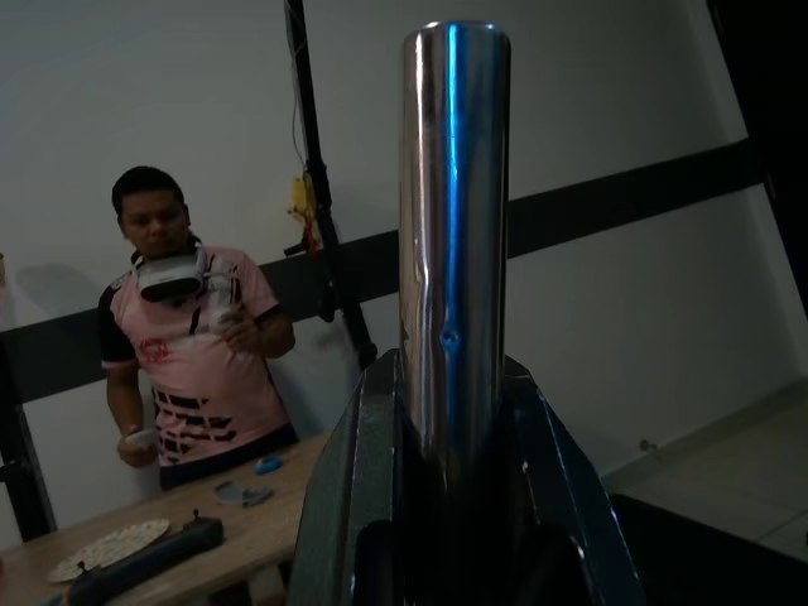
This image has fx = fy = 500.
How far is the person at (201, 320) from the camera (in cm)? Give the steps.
Real size ≈ 43.0 cm
Edges: (100, 335), (281, 309)
Size in pixels = sqrt((281 - 100)^2 + (335 - 309)^2) = 183 px
Depth = focal length * real size / size in pixels = 500 * 43.0 / 183 = 117.5 cm
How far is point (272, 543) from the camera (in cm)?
65.7
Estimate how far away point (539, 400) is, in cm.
8.0
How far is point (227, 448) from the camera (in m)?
1.154
